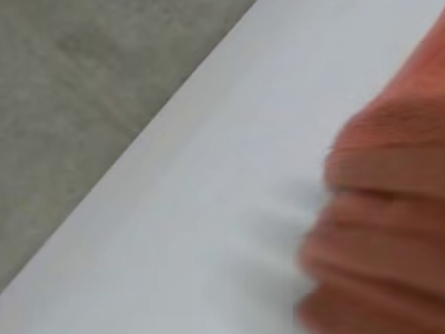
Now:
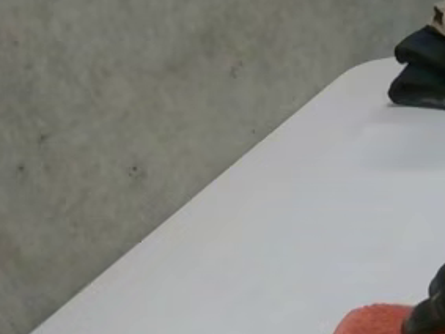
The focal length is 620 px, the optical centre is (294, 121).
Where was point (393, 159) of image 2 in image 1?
out of view
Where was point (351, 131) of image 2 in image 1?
out of view
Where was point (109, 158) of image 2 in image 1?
out of view
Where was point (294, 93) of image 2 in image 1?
out of view
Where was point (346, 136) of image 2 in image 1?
out of view
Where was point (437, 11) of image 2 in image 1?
out of view
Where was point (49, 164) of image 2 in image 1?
out of view
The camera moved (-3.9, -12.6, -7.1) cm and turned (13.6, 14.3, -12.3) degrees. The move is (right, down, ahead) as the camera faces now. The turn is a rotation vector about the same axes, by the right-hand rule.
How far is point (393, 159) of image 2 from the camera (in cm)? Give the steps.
In image 1: out of view, so can't triangulate
Depth by eye ≈ 65.2 cm
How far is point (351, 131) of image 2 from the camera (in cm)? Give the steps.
In image 1: out of view, so can't triangulate
Depth by eye ≈ 77.0 cm
